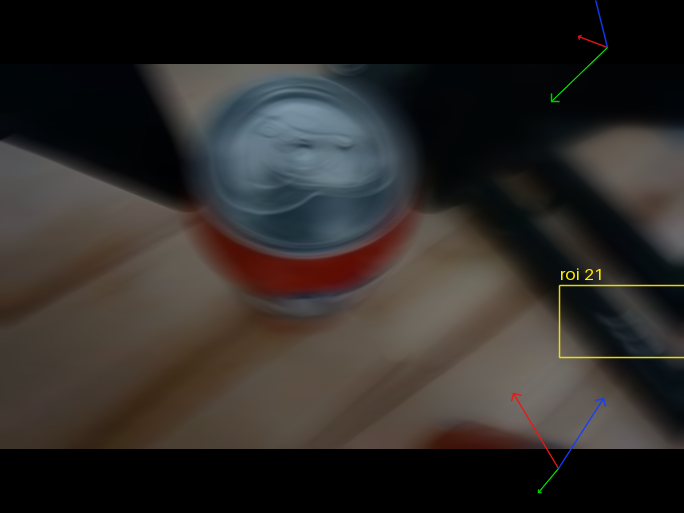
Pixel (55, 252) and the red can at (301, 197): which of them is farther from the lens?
Pixel (55, 252)
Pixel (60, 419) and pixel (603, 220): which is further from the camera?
Pixel (603, 220)
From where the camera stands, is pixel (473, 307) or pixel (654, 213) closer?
Pixel (473, 307)
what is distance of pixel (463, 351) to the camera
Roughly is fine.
20 centimetres
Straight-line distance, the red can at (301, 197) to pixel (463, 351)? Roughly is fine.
16 centimetres
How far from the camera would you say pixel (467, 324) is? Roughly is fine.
21 centimetres
